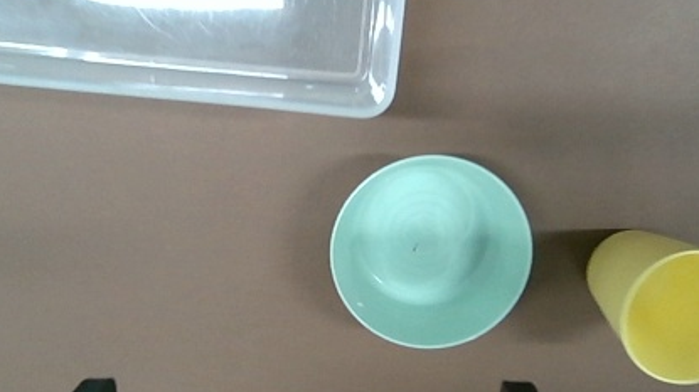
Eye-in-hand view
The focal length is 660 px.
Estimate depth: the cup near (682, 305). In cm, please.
It's about 41.0 centimetres away.

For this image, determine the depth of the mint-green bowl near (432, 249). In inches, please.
Approximately 17.0 inches.

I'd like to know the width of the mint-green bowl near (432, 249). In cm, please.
It measures about 12.2 centimetres.

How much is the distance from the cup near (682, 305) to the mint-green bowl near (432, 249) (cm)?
Looks like 16.1 centimetres.

